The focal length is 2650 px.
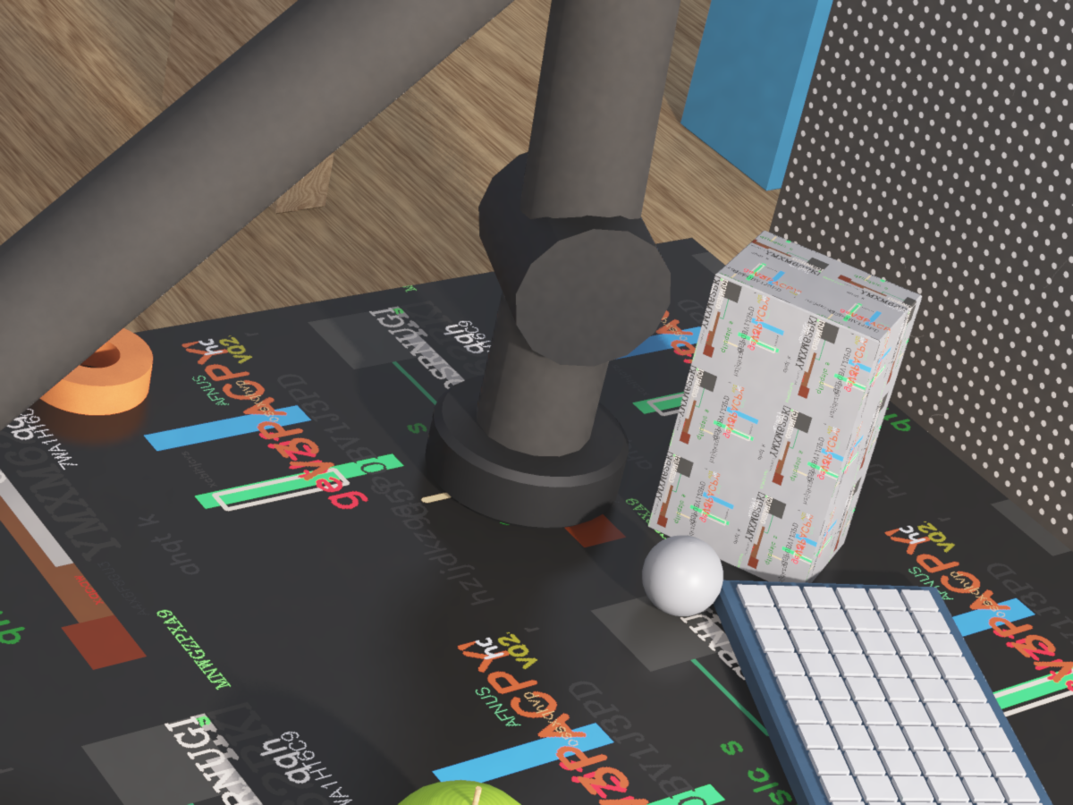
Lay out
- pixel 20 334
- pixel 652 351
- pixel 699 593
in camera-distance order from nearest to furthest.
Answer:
pixel 20 334 → pixel 699 593 → pixel 652 351

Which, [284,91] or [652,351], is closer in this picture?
[284,91]

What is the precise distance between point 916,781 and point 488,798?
25.8 centimetres

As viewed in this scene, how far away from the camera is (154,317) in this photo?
2766 mm

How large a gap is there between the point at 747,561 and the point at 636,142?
0.249m

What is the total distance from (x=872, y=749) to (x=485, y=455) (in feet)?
0.883

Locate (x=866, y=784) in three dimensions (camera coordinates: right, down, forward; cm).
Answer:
(16.1, 18.6, 128.8)

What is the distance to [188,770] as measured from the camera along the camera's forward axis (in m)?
1.225

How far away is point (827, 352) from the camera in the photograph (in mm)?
1372

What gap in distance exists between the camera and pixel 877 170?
1734 mm

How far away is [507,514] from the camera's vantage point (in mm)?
1437

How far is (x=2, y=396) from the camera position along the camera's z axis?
46.88 inches

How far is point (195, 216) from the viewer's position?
1.204m

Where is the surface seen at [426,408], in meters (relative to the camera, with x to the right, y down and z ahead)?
(-0.063, 0.003, 1.528)

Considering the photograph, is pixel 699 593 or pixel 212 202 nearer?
pixel 212 202

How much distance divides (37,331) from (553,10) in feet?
1.041

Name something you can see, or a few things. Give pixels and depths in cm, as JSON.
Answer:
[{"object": "box", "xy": [782, 408], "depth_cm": 139.8}]

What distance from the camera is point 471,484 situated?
4.713 feet
